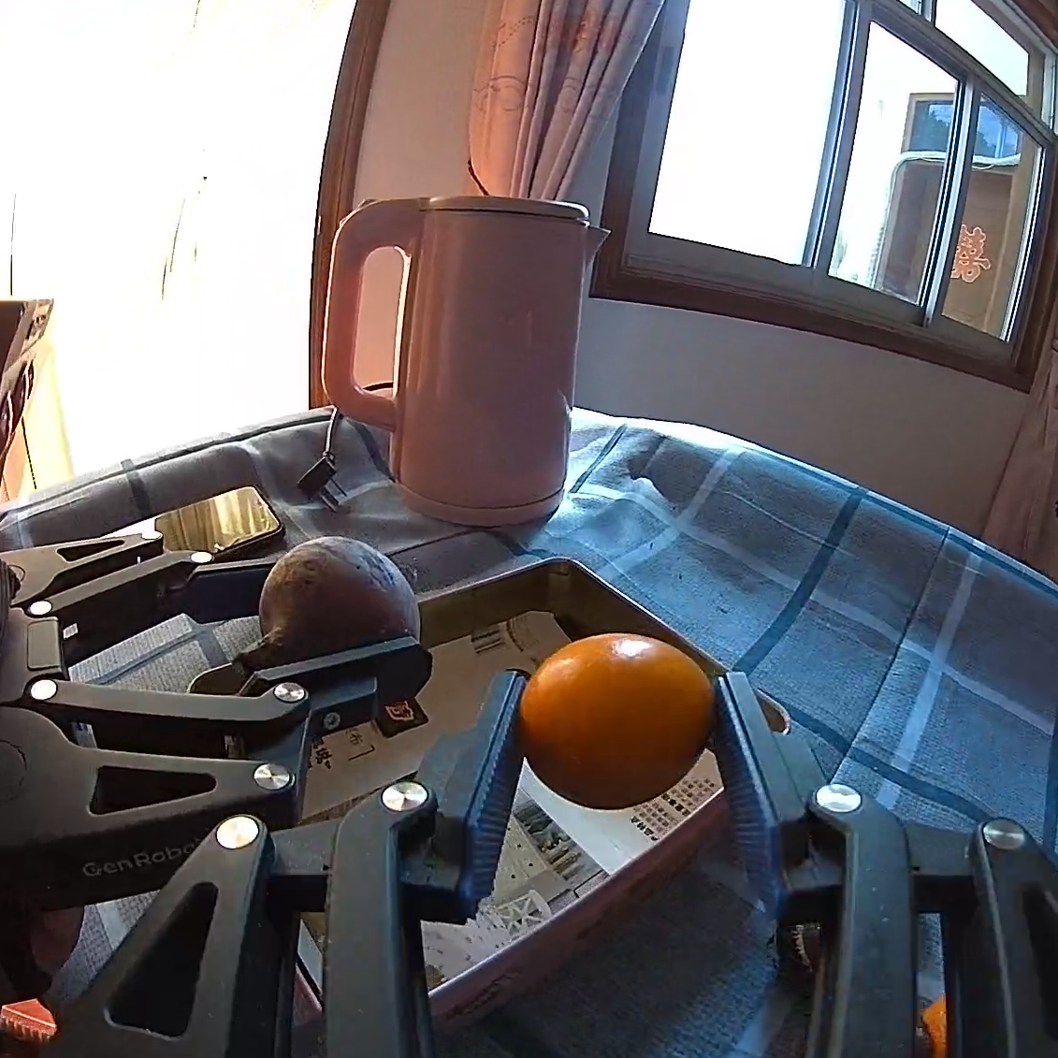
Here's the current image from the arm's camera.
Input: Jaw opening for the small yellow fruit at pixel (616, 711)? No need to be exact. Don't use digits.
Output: Four centimetres.
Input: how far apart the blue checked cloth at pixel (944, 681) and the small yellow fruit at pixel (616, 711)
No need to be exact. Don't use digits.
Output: Thirty centimetres.
